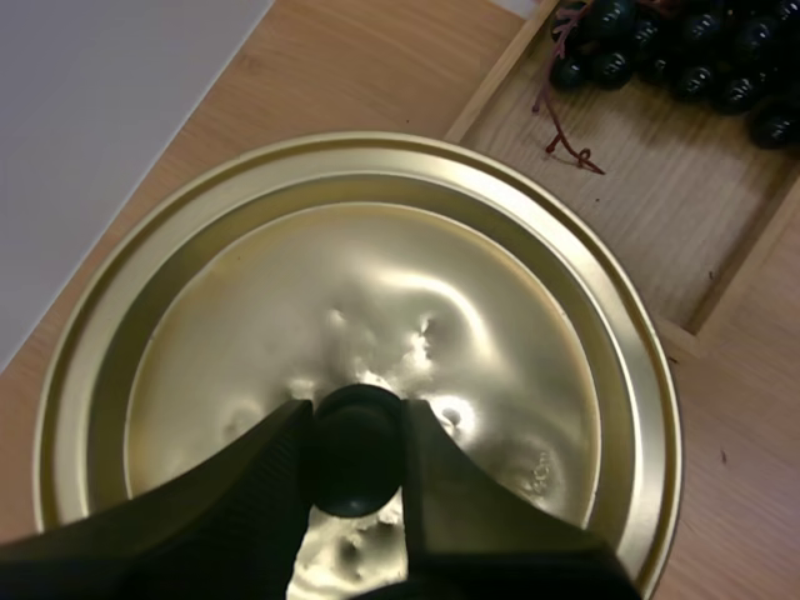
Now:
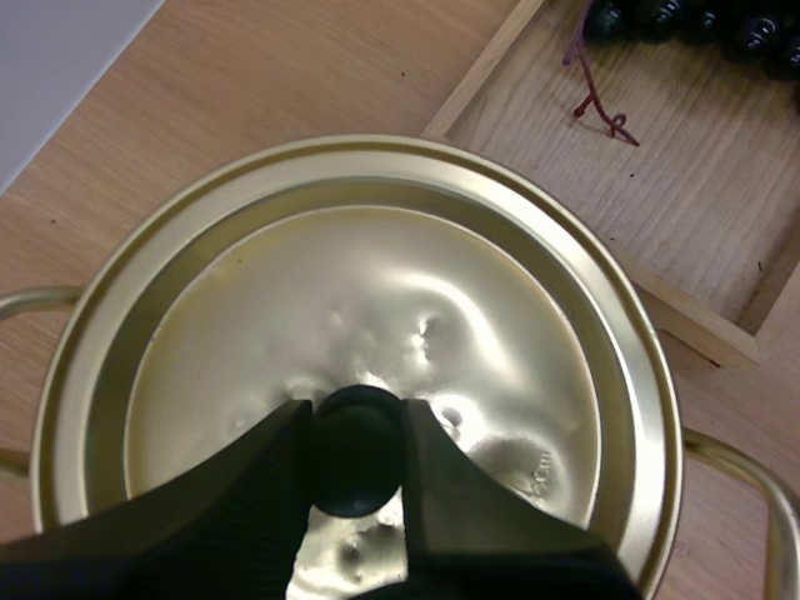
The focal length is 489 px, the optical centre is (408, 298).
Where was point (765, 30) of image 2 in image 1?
[702, 77]
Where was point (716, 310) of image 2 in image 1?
[666, 314]
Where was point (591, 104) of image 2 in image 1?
[560, 141]
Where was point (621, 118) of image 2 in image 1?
[586, 152]
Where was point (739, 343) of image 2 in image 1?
[681, 341]
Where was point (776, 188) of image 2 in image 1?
[728, 206]
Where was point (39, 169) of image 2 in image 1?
[131, 210]
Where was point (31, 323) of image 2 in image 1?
hidden
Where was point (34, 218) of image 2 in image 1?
hidden
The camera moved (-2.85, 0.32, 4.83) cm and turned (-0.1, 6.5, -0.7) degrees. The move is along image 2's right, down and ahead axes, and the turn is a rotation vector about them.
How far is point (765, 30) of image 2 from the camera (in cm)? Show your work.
Same point in image 1: (702, 77)
Lens distortion: small
Corrected for the turn = (702, 77) rotated by (0.1, -6.5, 0.7) degrees = (634, 92)
Shift in x = 634 - 765 = -131 px
Pixels from centre = 634 - 408 = 226 px
Depth = (focal length * move right - pixels from centre * move ahead) / shift = (489 * (-2.85) - 226 * 4.83) / (-131) = (-1393.65 - 1091.58) / (-131) = -2485.23 / (-131) = 19.0 cm
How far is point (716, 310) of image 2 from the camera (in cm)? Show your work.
Same point in image 1: (666, 314)
Lens distortion: small
Corrected for the turn = (666, 314) rotated by (0.1, -6.5, 0.7) degrees = (599, 315)
Shift in x = 599 - 716 = -117 px
Pixels from centre = 599 - 408 = 191 px
Depth = (focal length * move right - pixels from centre * move ahead) / shift = (489 * (-2.85) - 191 * 4.83) / (-117) = (-1393.65 - 922.53) / (-117) = -2316.18 / (-117) = 19.8 cm
